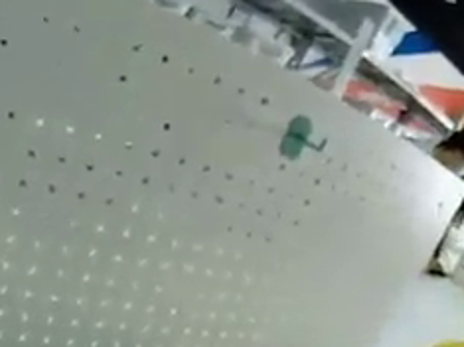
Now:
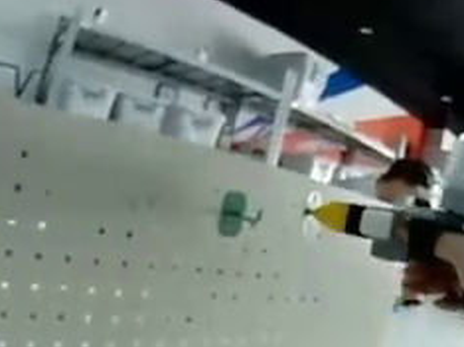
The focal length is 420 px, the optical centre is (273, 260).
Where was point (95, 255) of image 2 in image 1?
[155, 148]
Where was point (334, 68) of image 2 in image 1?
[411, 28]
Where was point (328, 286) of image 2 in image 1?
[368, 231]
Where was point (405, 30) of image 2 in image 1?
out of view
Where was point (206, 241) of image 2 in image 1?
[265, 158]
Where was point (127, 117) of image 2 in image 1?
[202, 28]
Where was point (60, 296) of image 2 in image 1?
[111, 182]
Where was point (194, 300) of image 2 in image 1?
[239, 212]
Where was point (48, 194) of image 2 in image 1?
[121, 81]
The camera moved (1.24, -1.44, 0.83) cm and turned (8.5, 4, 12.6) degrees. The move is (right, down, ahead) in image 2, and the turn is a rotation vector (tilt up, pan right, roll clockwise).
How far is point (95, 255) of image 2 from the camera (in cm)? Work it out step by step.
Same point in image 1: (155, 148)
Lens distortion: too large to triangulate
Estimated depth ≈ 33.0 cm
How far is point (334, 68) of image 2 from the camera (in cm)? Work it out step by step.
Same point in image 1: (411, 28)
Lens distortion: too large to triangulate
Estimated depth ≈ 380.3 cm
